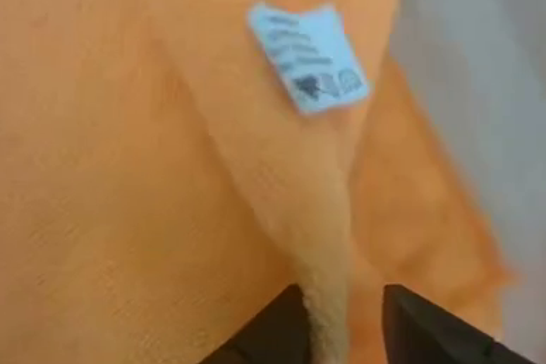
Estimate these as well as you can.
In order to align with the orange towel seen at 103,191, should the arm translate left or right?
left
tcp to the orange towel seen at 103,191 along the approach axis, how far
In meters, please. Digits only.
0.026
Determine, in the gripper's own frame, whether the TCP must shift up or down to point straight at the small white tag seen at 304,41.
up
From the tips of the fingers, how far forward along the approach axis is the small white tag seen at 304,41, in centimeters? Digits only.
2.3
